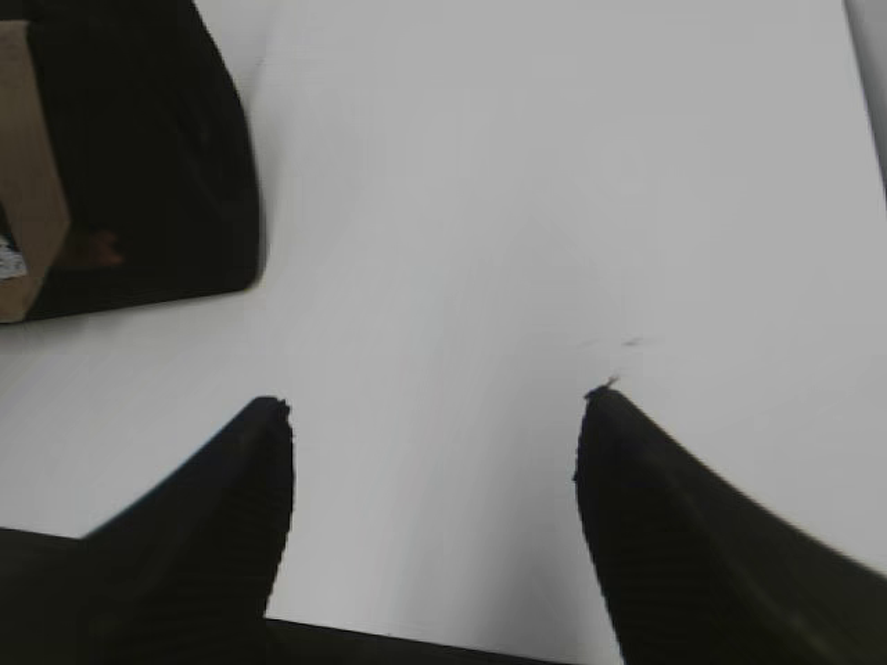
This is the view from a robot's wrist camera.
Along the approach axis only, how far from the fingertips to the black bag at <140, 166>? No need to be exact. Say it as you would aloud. Twenty-three centimetres.
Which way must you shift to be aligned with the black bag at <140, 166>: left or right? Left.
